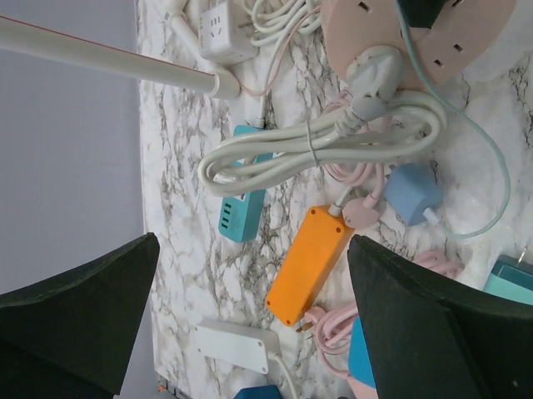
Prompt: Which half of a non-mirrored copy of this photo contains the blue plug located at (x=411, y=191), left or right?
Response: right

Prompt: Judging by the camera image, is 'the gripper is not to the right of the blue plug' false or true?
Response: true

